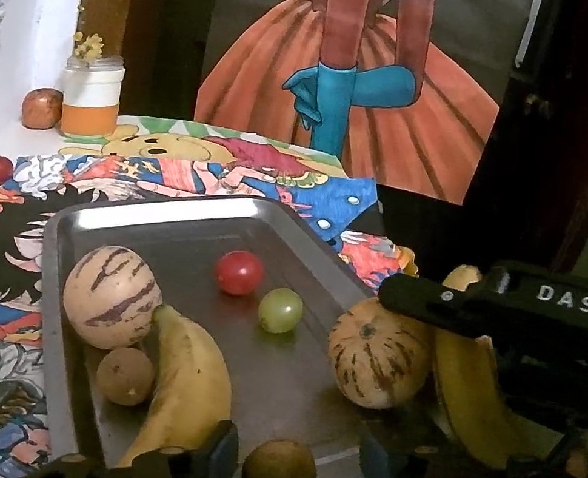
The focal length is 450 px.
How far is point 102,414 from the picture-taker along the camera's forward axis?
18.1cm

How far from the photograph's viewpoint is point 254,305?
285mm

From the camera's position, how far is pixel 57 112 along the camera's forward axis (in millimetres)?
564

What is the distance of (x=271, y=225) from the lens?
1.266 ft

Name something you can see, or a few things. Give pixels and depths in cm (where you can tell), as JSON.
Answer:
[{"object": "metal tray", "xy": [274, 377], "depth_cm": 23.0}, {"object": "red cherry tomato", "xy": [239, 272], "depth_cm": 27.9}, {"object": "small brown fruit", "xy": [279, 472], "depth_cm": 15.1}, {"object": "banana", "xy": [185, 380]}, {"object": "reddish fruit", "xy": [42, 109], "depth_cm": 54.4}, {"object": "jar", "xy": [91, 101], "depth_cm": 52.6}]

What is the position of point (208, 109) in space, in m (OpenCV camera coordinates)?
(-0.166, -0.261, 0.859)

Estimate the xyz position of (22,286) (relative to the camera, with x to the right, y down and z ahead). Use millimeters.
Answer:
(-174, 23, 250)

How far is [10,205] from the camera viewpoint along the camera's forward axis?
1.134 ft

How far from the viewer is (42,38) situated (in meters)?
0.569

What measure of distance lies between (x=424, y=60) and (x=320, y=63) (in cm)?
20.3

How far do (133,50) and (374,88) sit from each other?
1.493 feet

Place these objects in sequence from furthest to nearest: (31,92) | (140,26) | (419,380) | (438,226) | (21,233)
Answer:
(438,226), (140,26), (31,92), (21,233), (419,380)

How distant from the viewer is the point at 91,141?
1.781 feet

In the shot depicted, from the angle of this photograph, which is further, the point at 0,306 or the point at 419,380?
the point at 0,306

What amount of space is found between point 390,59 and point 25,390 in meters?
0.833

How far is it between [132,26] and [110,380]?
61.6 cm

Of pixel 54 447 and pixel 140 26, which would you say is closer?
pixel 54 447

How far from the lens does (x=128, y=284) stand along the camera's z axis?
8.11 inches
